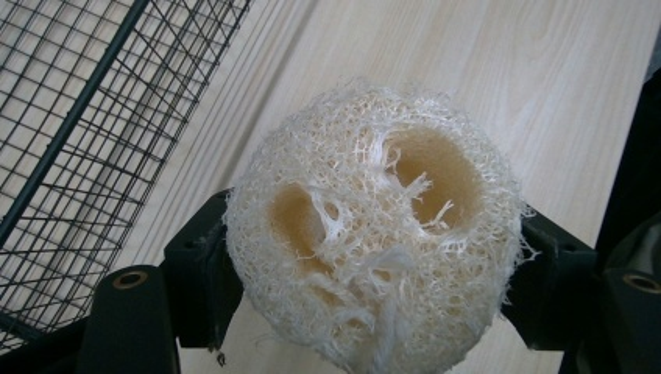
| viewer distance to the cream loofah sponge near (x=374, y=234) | 66 millimetres. |
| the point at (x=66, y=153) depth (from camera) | 195 millimetres. |
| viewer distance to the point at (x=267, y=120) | 201 millimetres. |
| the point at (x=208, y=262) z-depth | 70 millimetres. |
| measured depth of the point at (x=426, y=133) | 72 millimetres. |
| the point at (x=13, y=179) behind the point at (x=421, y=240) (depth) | 127 millimetres. |
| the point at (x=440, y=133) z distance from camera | 72 millimetres. |
